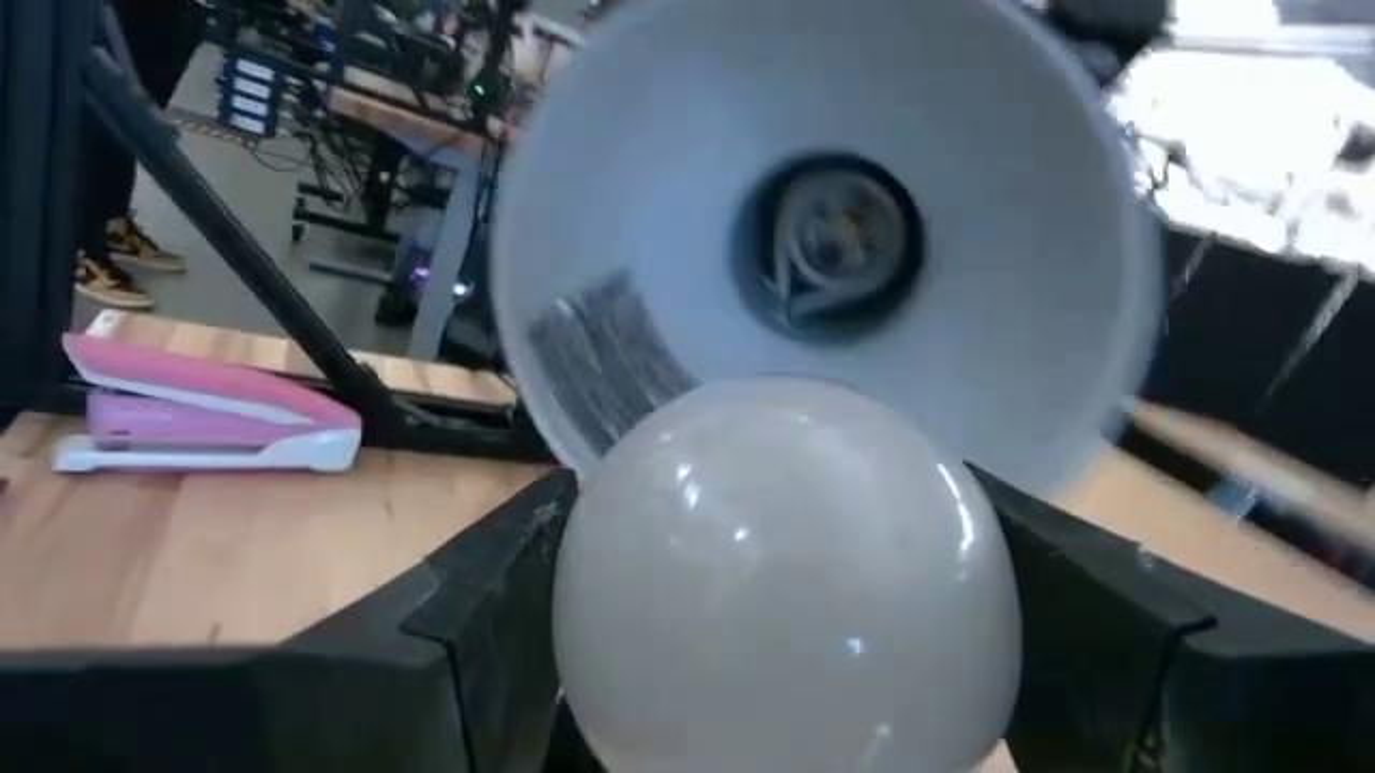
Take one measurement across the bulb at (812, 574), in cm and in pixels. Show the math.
Actual size: about 5.4 cm
Edges: (557, 574), (1012, 574)
Apparent size = 1012 - 557 = 455 px
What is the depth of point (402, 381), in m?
0.683
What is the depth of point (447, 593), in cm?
6.7
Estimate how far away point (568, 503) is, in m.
0.095
